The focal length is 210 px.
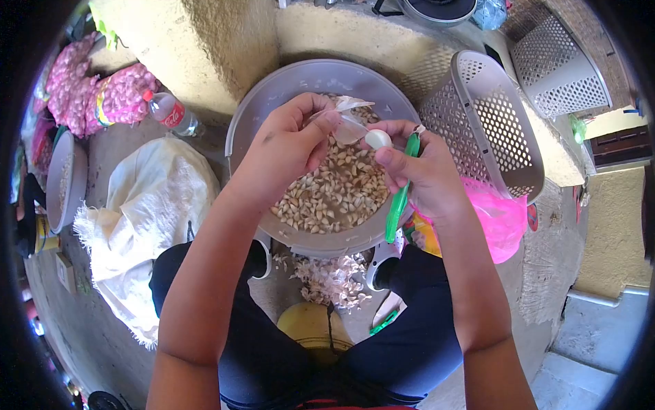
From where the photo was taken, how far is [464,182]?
19.21 inches

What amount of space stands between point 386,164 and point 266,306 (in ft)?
2.226

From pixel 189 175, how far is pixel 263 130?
15.15 inches

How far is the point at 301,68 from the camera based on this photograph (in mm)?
537

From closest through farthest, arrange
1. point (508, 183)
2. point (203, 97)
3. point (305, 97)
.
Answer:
point (305, 97), point (203, 97), point (508, 183)

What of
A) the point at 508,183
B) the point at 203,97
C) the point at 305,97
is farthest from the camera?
the point at 508,183

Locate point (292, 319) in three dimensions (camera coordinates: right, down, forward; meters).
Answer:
(-0.105, 0.332, 0.546)

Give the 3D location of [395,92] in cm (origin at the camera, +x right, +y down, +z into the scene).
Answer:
(19.9, -33.8, 54.9)

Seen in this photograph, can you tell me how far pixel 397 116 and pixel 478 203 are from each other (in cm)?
36.9

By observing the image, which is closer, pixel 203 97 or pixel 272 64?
pixel 203 97

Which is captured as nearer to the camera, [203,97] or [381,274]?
[203,97]

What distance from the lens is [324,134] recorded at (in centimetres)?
17.8

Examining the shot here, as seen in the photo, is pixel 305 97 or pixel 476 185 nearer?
pixel 305 97

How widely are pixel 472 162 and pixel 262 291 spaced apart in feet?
2.418

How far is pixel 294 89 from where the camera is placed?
1.987 feet

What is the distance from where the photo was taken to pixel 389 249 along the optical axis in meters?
0.645

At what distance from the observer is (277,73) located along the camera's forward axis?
1.650ft

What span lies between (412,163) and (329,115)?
0.273 feet

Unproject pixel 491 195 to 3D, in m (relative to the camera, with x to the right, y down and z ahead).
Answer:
(0.371, -0.026, 0.375)

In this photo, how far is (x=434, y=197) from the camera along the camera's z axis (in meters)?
0.175

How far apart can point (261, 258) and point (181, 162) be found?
35.0 centimetres

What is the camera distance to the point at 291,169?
16.4cm

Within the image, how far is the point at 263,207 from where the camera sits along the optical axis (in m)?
0.178
